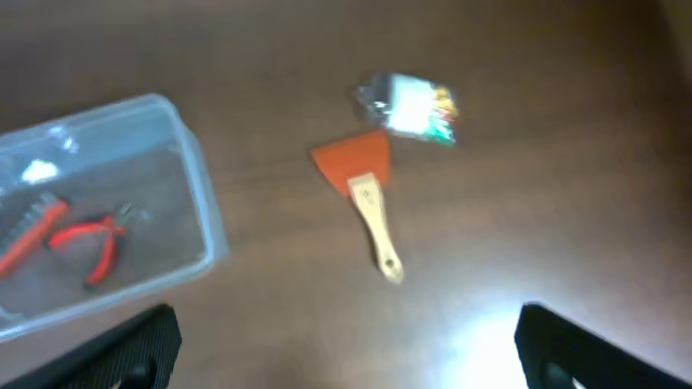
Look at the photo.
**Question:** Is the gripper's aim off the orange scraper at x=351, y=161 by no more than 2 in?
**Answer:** Nope

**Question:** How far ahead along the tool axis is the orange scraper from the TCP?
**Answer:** About 14 in

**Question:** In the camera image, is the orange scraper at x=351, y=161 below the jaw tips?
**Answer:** Nope

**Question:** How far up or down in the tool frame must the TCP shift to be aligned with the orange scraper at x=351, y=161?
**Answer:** Down: 3 in

